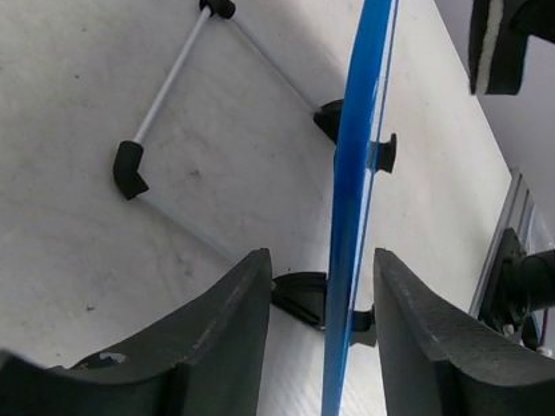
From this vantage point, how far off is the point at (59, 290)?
Close to 197 mm.
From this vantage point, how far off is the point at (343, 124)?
Close to 92 mm.
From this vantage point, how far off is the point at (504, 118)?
Close to 794 mm.
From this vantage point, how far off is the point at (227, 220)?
Close to 274 mm.
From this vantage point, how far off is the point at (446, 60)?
Close to 677 mm.
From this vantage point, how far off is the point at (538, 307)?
Close to 543 mm.
